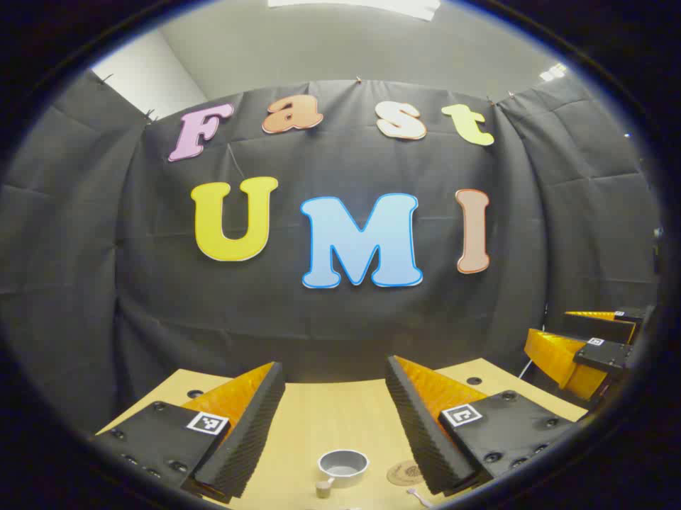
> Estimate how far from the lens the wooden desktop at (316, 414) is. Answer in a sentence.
I'd estimate 541 mm.
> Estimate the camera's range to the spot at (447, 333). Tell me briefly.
About 761 mm.
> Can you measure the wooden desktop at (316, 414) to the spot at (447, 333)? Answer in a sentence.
They're about 587 mm apart.
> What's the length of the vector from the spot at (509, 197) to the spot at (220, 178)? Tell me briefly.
Looks like 1230 mm.
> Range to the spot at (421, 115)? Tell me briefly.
About 762 mm from the camera.
